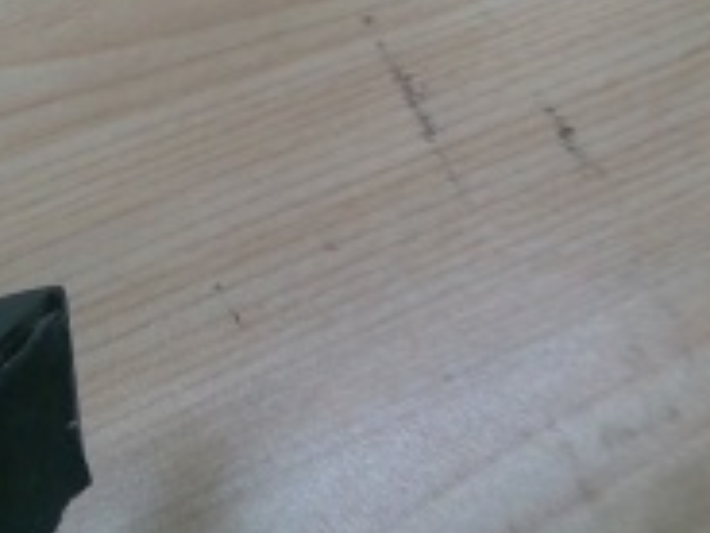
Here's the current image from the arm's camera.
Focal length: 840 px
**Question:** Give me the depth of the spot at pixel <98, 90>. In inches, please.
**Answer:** 5.9 in

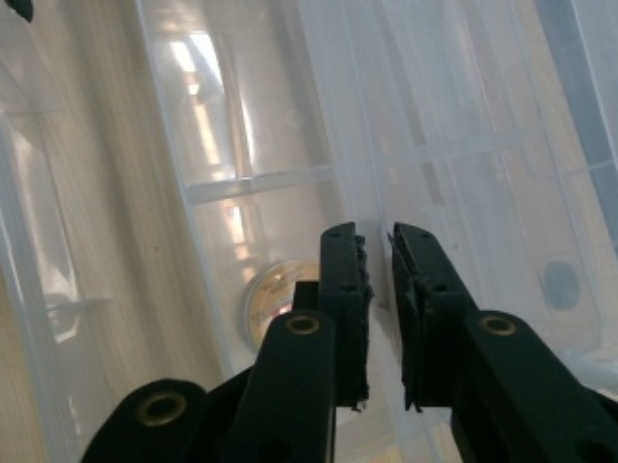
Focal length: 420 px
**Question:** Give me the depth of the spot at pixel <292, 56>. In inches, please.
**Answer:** 12.5 in

